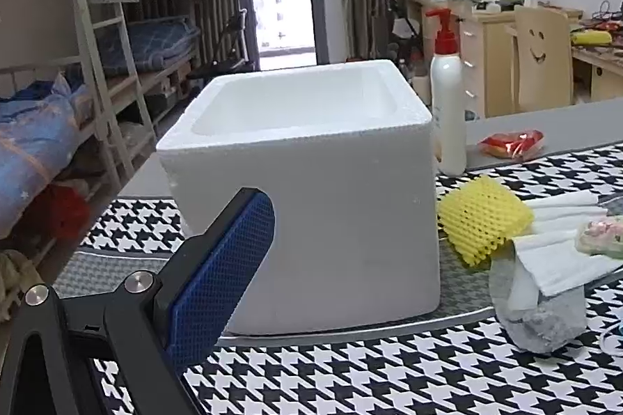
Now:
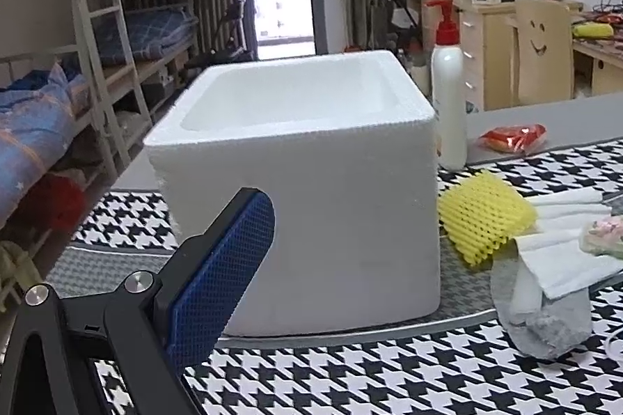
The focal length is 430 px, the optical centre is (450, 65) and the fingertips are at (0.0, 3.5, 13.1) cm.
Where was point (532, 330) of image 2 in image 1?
[528, 326]
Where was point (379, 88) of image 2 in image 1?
[379, 95]
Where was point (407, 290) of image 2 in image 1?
[407, 288]
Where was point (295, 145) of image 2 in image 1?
[299, 149]
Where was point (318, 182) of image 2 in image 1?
[321, 184]
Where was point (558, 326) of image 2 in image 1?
[553, 321]
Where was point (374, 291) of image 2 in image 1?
[375, 289]
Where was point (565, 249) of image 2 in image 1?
[561, 249]
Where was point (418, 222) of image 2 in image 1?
[416, 222]
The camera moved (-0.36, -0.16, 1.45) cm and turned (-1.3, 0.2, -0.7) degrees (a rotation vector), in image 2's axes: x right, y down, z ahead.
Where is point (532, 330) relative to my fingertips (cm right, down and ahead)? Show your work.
In image 1: (528, 326)
Lens distortion: too large to triangulate
Depth: about 24.2 cm
Right of the camera: about 5.4 cm
Down from the camera: about 17.6 cm
Offset = (right, down, depth) - fingertips = (5.4, 17.6, 24.2) - (0.0, 3.5, 13.1) = (5.4, 14.1, 11.1) cm
Between the fingers? no
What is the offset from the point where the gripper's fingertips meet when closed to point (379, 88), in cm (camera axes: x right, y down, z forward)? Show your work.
In image 1: (379, 95)
Lens distortion: small
Corrected for the turn = (379, 95) rotated by (1.3, -0.2, 0.7) degrees = (377, 84)
Shift in y = 84 - 88 = -4 px, too small to triangulate
Depth: about 35.2 cm
Right of the camera = (x - centre x) * depth / focal length = (379 - 450) * 35.2 / 430 = -5.8 cm
Down from the camera = (y - centre y) * depth / focal length = (88 - 65) * 35.2 / 430 = 1.9 cm
Offset = (right, down, depth) - fingertips = (-5.8, 1.9, 35.2) - (0.0, 3.5, 13.1) = (-5.8, -1.6, 22.1) cm
Between the fingers? no
